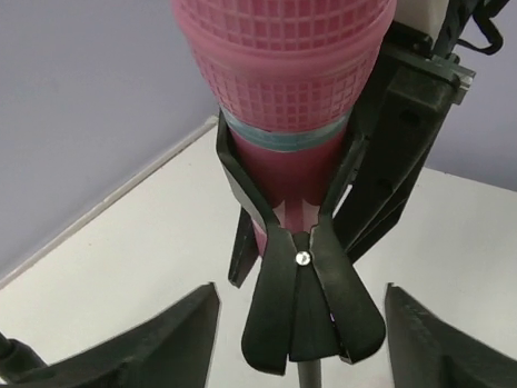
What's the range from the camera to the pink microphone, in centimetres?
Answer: 8.8 centimetres
